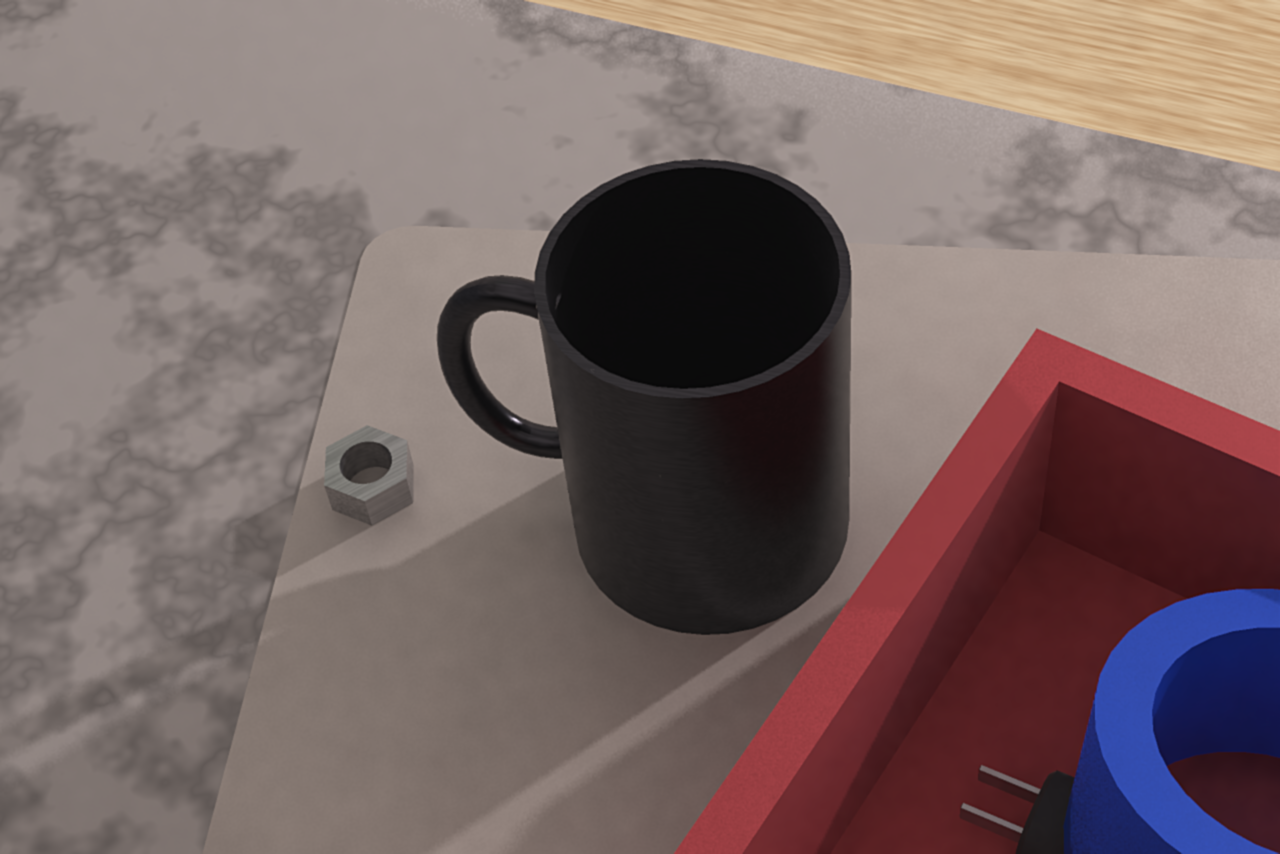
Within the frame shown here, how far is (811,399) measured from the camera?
1.833 feet

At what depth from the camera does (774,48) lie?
2052mm

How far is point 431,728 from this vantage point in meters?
0.615

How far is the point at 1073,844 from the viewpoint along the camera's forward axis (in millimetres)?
535

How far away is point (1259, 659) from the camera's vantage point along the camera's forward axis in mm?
549

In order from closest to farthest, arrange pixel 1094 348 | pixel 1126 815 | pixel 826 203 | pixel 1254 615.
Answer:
1. pixel 1126 815
2. pixel 1254 615
3. pixel 1094 348
4. pixel 826 203

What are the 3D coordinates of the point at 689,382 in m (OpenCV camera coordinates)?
(0.015, -0.014, 0.663)

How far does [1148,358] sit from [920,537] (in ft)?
0.533

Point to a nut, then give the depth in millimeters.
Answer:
(360, 458), 670 millimeters

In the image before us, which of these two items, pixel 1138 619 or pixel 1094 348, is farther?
pixel 1094 348

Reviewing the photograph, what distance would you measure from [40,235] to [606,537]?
26.7 centimetres

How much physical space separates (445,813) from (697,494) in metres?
0.118

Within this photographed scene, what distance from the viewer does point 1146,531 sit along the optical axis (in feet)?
1.994

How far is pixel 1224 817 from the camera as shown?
57.7cm

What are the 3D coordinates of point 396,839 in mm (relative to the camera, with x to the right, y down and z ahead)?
(-68, 116, 595)

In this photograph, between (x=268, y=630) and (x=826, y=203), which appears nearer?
(x=268, y=630)

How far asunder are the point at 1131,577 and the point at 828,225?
0.484ft

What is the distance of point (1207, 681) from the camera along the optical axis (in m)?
0.550
